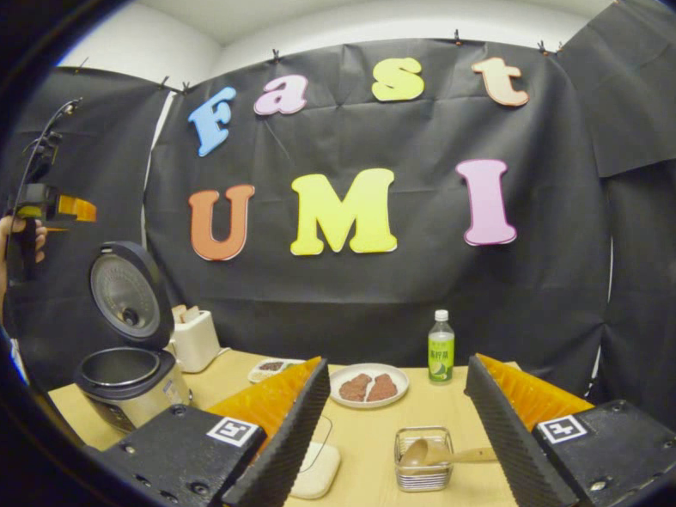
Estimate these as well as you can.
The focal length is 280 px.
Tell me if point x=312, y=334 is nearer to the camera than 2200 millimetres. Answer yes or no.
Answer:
Yes.
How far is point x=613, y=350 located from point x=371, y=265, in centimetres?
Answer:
96.7 centimetres.
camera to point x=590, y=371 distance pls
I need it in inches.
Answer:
24.5 inches.
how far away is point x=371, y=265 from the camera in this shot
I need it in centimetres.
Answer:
90.2 centimetres.
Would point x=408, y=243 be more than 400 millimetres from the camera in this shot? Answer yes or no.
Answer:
Yes.
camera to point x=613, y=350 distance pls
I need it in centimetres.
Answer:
53.5 centimetres.
